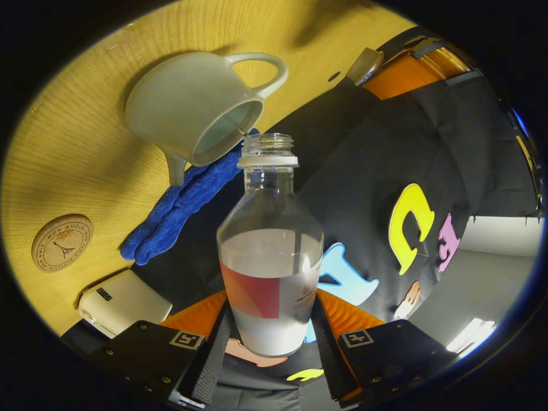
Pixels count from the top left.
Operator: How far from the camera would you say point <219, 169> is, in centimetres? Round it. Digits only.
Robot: 30
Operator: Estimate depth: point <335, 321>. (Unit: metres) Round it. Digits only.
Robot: 0.08
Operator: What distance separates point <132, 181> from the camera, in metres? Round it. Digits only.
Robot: 0.16
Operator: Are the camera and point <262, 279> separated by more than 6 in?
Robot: No.
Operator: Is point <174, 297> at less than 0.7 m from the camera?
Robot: Yes.
